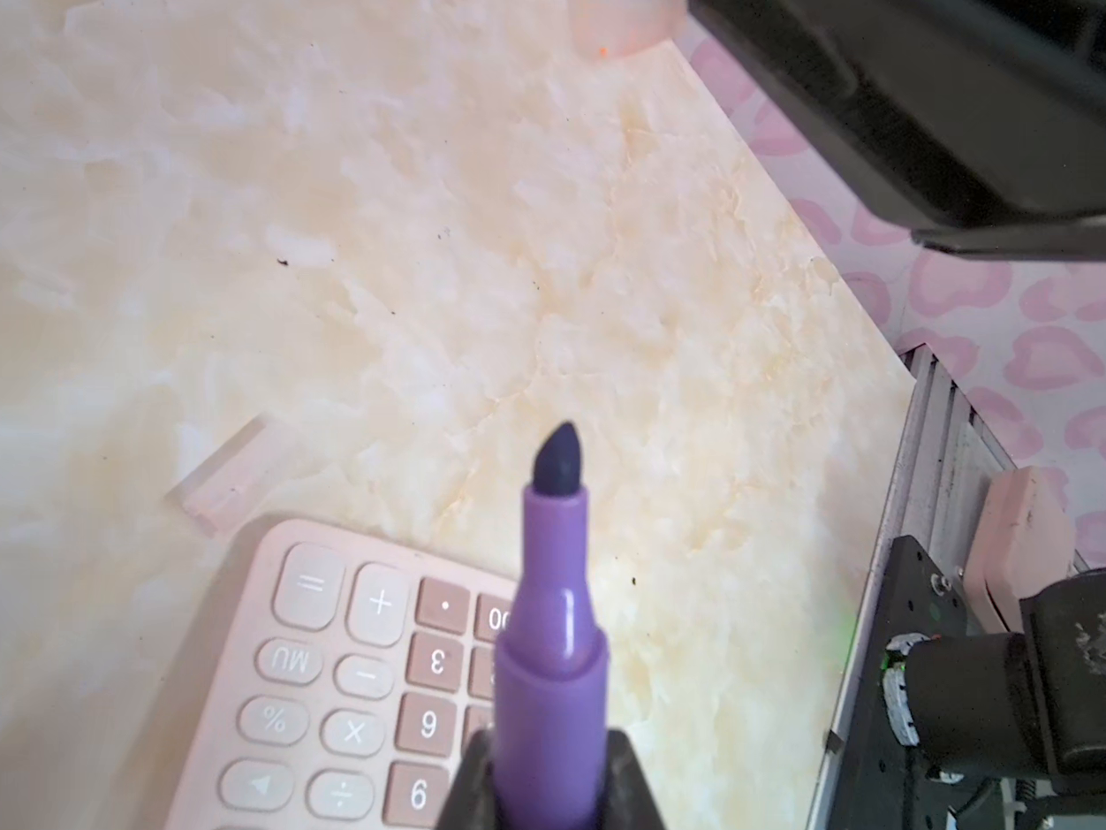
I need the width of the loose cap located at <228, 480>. 2 cm
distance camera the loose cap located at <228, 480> 19 cm
